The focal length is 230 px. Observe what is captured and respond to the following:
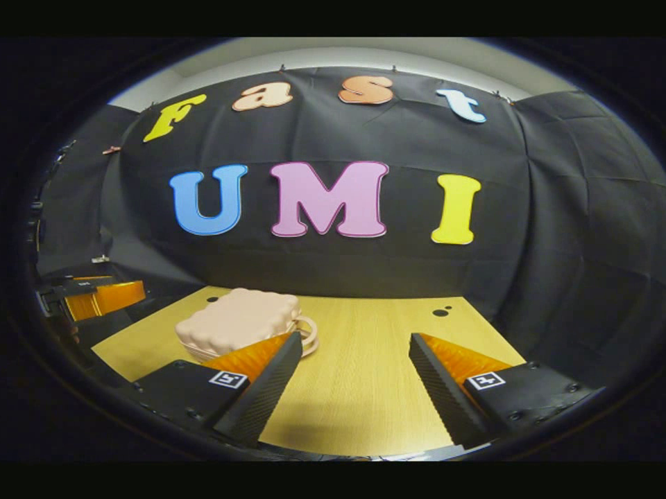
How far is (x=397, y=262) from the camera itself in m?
0.723

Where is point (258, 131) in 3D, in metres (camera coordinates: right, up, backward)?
(-0.270, 0.468, -0.639)

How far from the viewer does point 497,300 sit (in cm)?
74.2

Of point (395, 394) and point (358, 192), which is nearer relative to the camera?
point (395, 394)

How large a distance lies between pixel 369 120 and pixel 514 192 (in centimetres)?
62.8

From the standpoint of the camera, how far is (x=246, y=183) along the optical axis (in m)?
0.680

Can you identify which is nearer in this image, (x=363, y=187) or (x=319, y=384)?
(x=319, y=384)

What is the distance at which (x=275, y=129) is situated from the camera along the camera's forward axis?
63.6cm

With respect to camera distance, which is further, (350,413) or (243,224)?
(243,224)

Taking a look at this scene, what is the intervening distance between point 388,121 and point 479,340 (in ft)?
2.727

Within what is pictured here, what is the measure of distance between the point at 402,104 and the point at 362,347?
883 millimetres

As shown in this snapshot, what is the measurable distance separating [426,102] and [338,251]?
0.697m

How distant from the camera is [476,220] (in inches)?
25.87

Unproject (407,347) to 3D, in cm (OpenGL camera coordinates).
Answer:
(19.4, -29.7, -51.1)

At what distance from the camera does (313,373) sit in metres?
0.425

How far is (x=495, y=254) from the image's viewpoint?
0.686 meters

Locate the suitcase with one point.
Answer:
[236,326]

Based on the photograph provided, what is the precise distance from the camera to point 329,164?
2.131 feet
